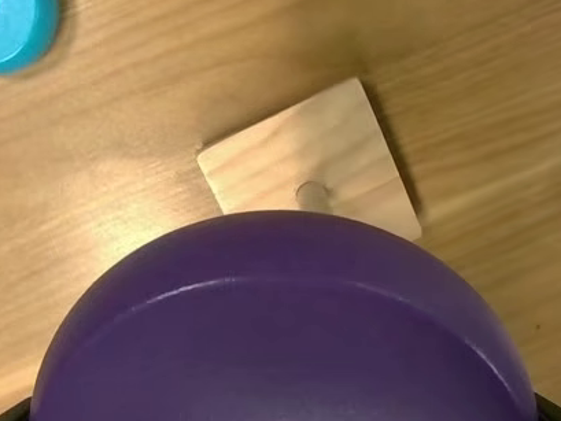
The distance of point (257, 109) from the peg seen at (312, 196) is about 53 millimetres.
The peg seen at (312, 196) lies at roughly 252 millimetres from the camera.
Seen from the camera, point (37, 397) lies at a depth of 74 millimetres.
